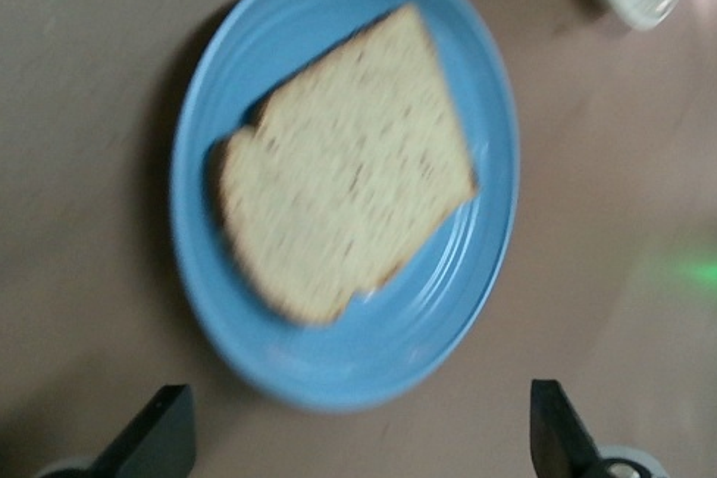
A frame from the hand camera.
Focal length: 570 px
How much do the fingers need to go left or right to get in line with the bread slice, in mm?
13 mm to the left.
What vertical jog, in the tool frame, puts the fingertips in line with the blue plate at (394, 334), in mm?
27 mm down.
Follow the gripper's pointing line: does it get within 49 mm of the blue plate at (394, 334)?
Yep.
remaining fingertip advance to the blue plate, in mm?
122 mm.
